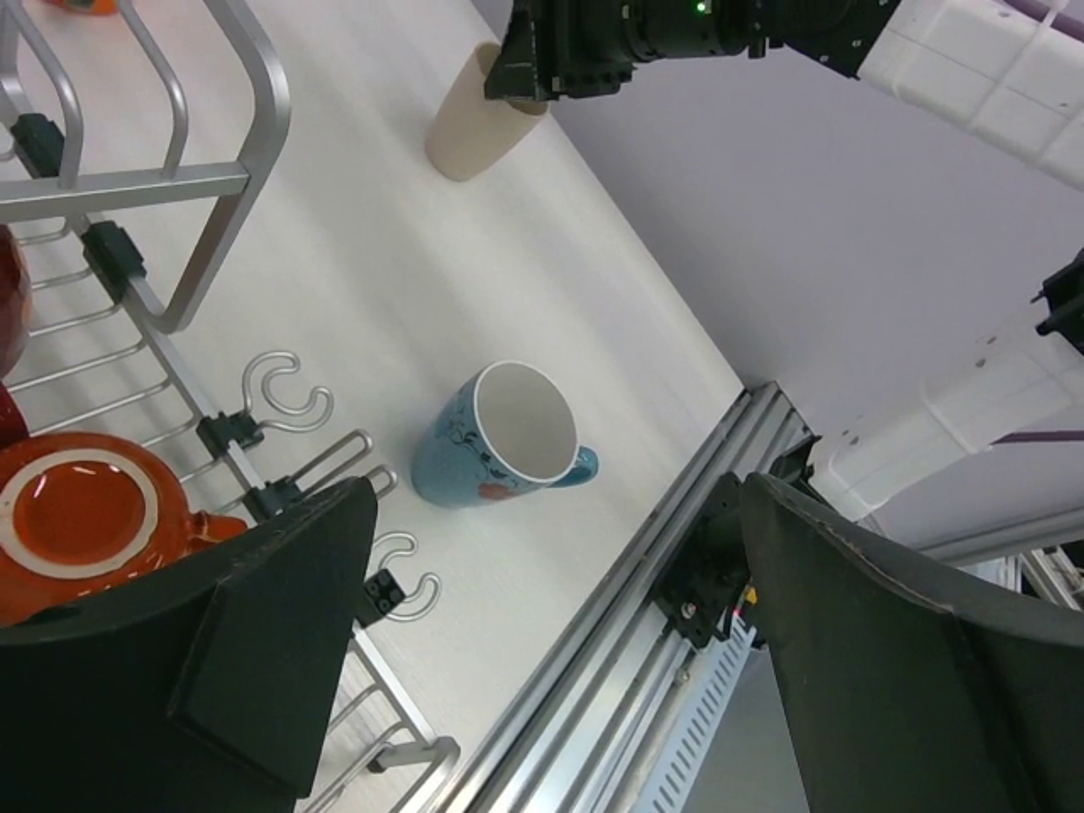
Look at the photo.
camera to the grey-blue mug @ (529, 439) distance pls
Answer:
17.5 inches
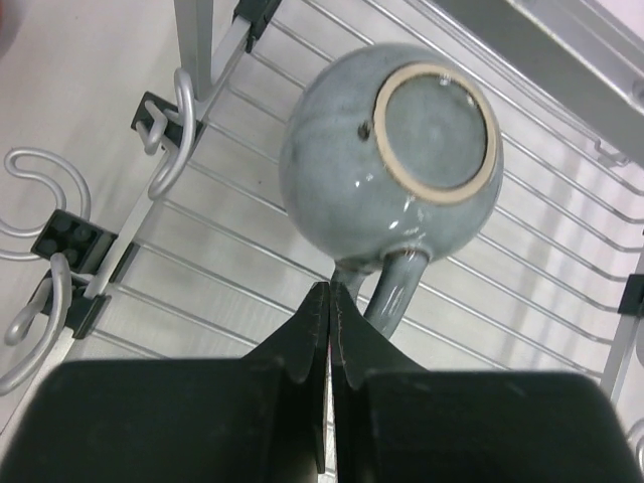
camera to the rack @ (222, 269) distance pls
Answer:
9.7 inches
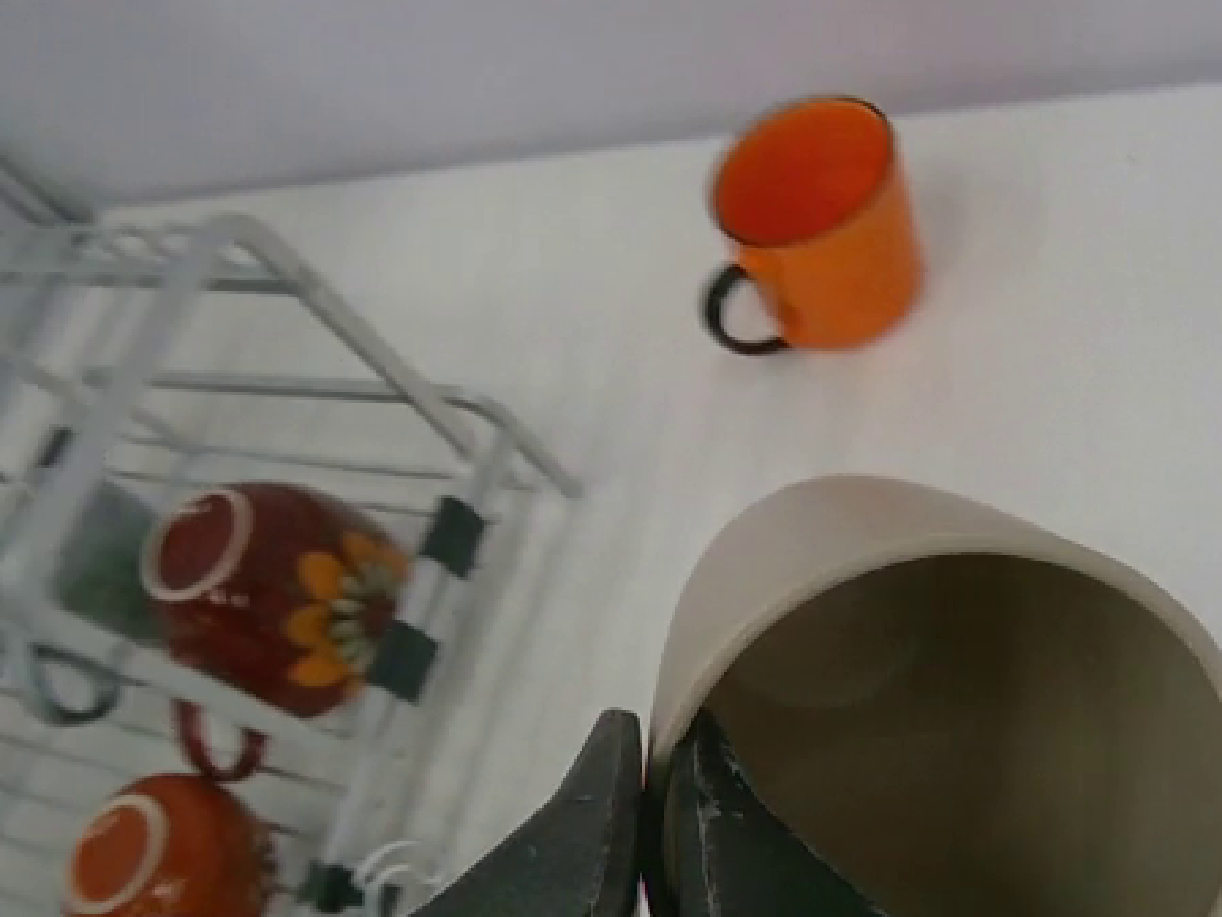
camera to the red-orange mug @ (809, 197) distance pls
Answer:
20.7 inches
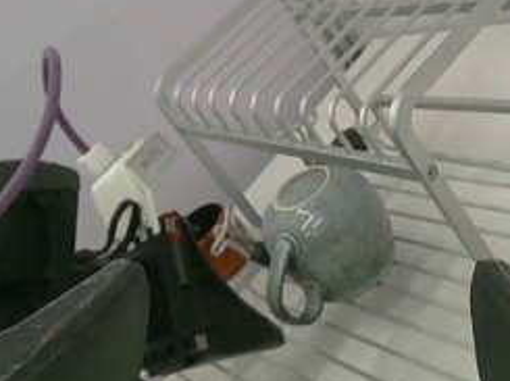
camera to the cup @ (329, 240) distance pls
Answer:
23.8 inches
